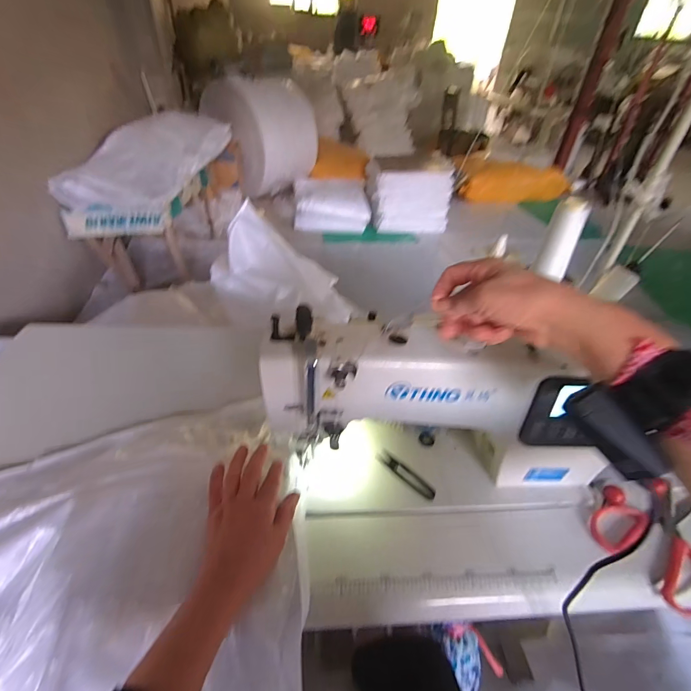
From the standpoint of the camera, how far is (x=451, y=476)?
0.533m

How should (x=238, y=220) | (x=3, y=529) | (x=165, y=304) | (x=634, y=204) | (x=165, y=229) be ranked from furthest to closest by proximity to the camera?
(x=165, y=229), (x=165, y=304), (x=238, y=220), (x=634, y=204), (x=3, y=529)

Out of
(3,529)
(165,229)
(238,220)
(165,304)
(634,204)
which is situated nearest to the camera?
(3,529)

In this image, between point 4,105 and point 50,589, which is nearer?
point 50,589

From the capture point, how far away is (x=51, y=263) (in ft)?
5.881

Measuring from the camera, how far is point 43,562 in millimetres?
403

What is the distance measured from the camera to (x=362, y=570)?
437mm

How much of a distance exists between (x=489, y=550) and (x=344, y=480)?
204 millimetres

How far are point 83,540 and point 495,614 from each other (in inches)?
18.88

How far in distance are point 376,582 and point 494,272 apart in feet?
1.215

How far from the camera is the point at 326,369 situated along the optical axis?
1.262 feet

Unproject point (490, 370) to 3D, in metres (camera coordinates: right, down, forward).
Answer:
(0.162, 0.028, 0.410)

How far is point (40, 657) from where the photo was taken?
0.367 m

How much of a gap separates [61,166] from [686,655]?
2.774 m

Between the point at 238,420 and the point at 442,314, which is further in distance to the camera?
the point at 238,420

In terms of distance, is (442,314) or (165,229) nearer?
(442,314)

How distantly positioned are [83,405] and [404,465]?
66.0 cm

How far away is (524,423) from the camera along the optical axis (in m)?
0.433

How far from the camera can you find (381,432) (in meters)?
0.584

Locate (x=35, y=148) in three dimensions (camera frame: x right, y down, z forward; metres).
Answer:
(-1.434, -0.911, 1.702)

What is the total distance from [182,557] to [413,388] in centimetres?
33.3

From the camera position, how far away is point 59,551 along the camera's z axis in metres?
0.399

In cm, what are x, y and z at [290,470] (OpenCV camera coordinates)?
(-7.9, 17.9, 52.8)
